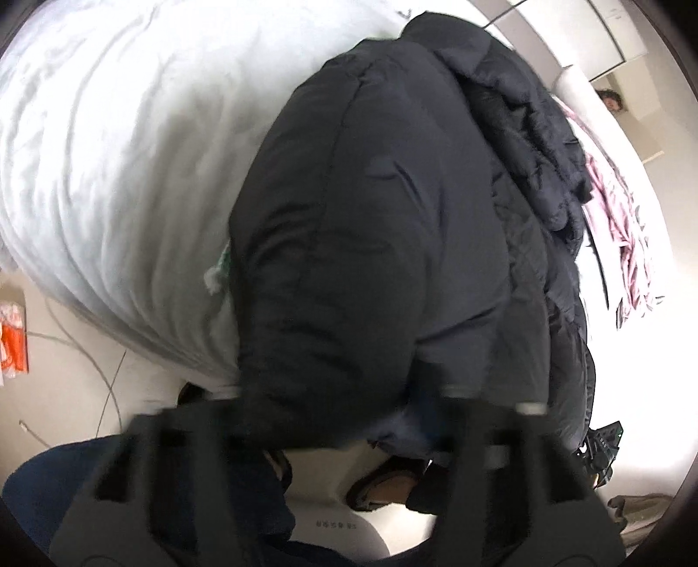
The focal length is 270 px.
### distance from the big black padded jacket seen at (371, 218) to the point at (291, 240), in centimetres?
3.2

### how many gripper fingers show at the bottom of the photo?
there are two gripper fingers.

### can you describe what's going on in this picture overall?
a puffy dark garment is lying on the edge of a bed with pale, wrinkled bedding, seen from above through a wide lens. some pink fabric is further back on the right, and the floor is light tile with a cable and an orange item on it. two blurry dark gripper fingers stick up at the bottom.

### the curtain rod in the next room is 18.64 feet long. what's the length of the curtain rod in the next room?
the curtain rod is 18.64 feet long.

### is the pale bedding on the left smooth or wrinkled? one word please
wrinkled

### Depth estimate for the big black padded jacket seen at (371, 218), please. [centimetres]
10.1

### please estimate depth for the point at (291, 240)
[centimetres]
9.9

